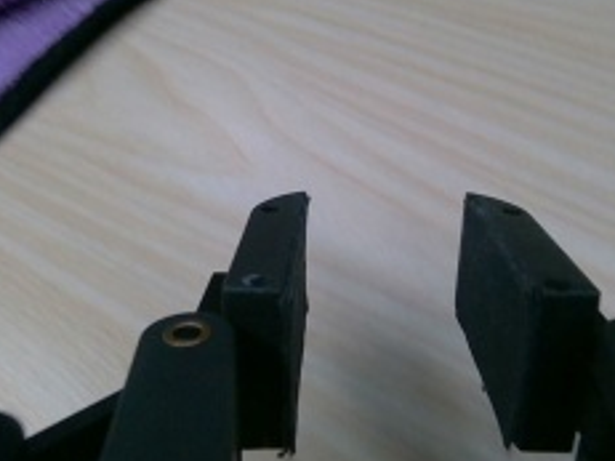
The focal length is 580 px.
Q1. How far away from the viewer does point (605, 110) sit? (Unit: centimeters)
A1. ~15.5 centimeters.

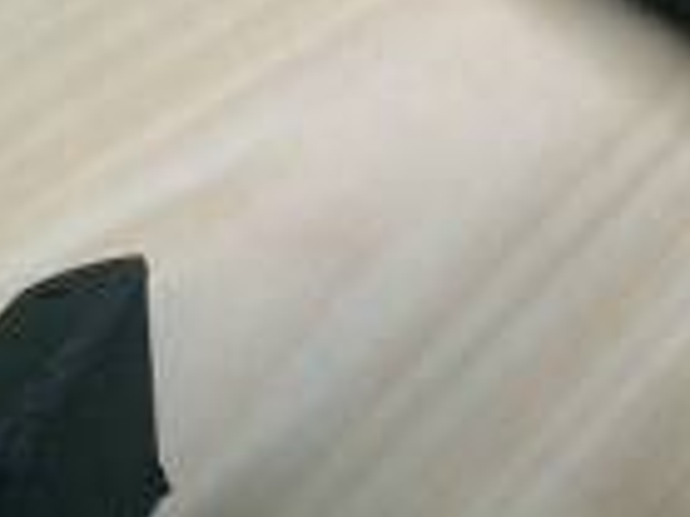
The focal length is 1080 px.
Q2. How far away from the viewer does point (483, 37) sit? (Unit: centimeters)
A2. ~14.9 centimeters.

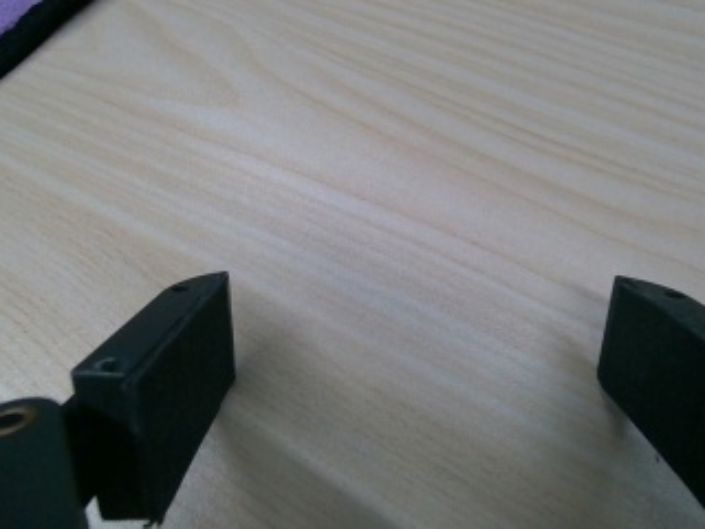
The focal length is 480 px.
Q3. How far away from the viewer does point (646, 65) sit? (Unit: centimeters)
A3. ~14.7 centimeters.

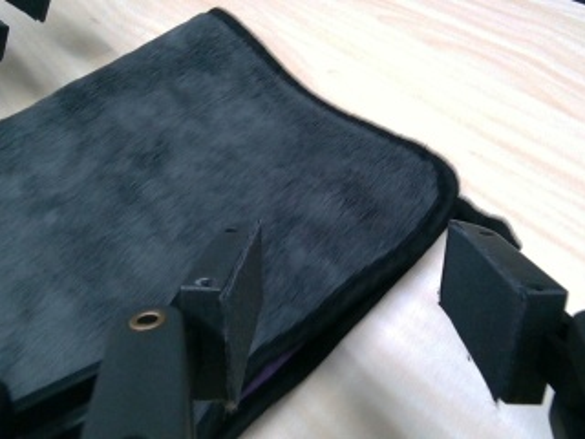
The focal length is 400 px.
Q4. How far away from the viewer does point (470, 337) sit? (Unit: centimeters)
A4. ~8.6 centimeters.

